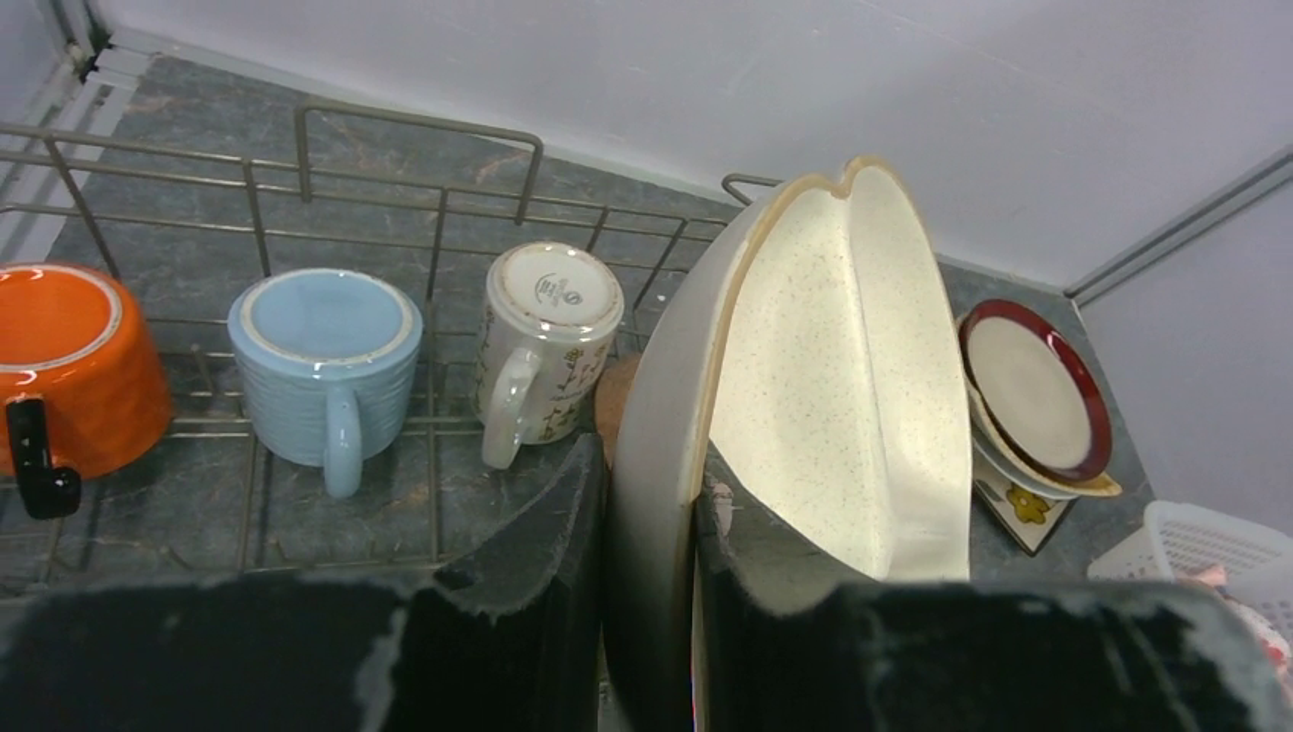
Q1. Quick one: is the white patterned mug at (554, 296) under 11 centimeters wide?
A1. Yes.

Q2. Quick one: is the light-blue mug at (325, 327) under 25 centimeters wide?
A2. Yes.

Q3. Give an estimate of the overall length of the white patterned mug at (554, 296). In cm, please. Digits only.
A3. 13.6

